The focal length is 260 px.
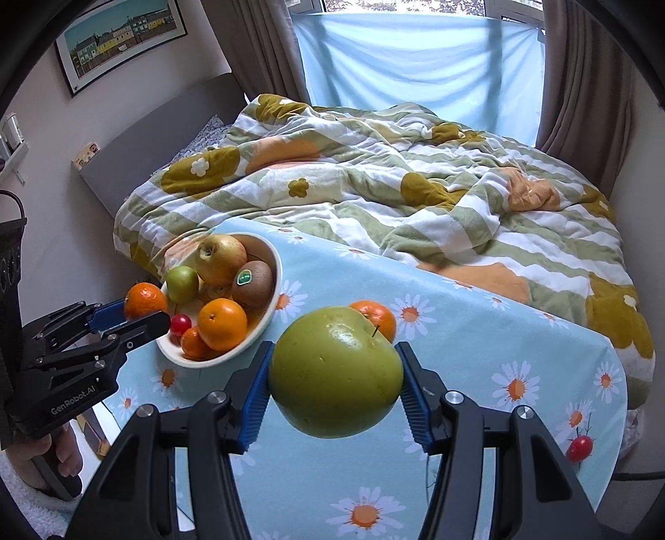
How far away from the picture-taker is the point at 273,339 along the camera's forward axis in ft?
0.922

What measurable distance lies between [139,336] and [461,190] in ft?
2.521

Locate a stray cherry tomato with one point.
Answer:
(580, 447)

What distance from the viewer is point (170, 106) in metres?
0.902

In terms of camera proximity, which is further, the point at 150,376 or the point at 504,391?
the point at 150,376

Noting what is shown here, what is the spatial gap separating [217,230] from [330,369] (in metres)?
0.415

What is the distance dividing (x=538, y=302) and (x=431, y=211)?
11.94 inches

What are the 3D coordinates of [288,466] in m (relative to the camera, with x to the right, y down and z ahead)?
(-0.043, 0.177, 0.198)

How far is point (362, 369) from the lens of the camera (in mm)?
83

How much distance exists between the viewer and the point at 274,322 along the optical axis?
0.294 metres

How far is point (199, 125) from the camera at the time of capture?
1082mm

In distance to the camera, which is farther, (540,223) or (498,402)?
(540,223)

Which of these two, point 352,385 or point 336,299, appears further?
point 336,299

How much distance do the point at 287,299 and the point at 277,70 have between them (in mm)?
1430

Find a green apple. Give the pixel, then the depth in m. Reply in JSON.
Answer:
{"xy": [336, 372], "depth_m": 0.082}

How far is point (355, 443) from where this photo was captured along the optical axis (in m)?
0.204

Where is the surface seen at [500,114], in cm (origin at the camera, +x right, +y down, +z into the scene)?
(84.9, -85.9, 86.6)

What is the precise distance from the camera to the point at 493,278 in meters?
0.427

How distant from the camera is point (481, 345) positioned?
231 millimetres
